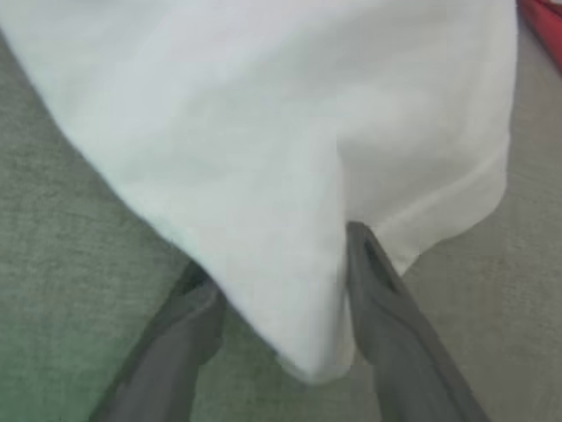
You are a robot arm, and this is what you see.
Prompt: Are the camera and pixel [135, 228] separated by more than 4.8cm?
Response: yes

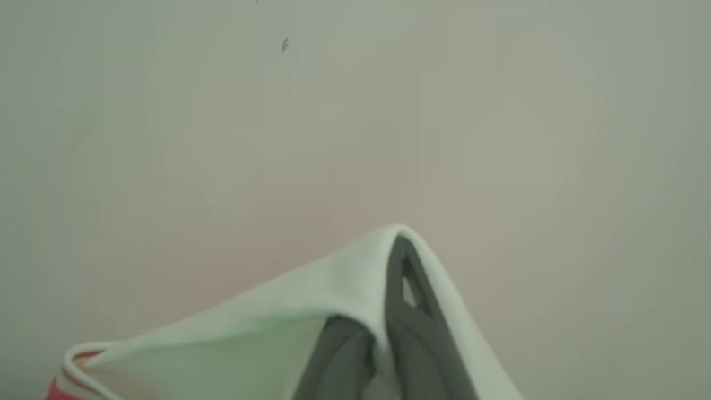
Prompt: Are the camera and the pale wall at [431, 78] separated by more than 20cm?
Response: yes

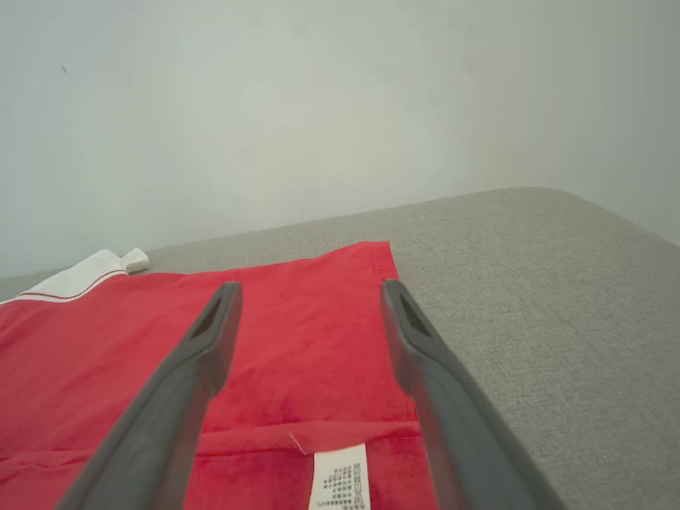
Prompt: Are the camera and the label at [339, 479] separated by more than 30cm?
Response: no

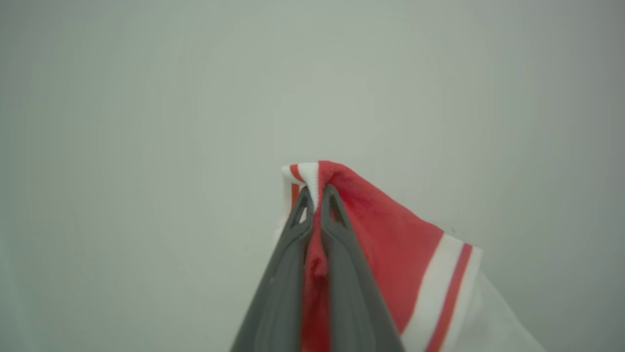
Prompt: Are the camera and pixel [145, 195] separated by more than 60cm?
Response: no

